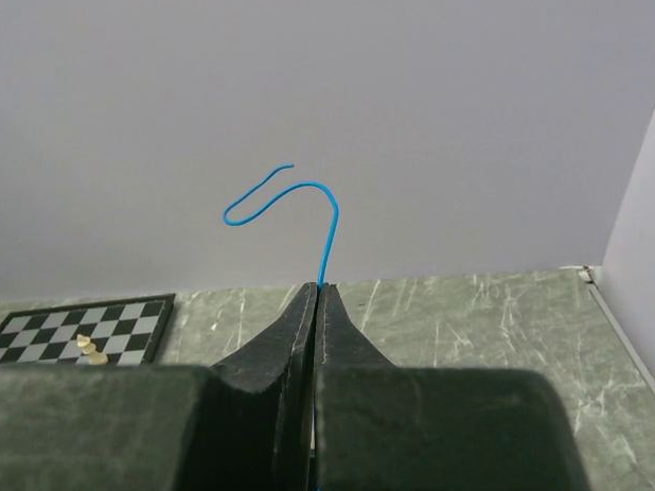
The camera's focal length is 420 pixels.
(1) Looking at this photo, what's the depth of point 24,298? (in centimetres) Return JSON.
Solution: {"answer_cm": 82.7}
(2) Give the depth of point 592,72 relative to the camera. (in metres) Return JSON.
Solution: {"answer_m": 0.500}
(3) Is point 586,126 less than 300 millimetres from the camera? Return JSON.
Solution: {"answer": false}
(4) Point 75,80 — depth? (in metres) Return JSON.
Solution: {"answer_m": 0.555}
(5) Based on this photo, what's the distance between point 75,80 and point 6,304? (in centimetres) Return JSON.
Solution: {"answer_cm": 52.3}
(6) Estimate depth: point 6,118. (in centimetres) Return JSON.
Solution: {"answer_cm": 59.7}
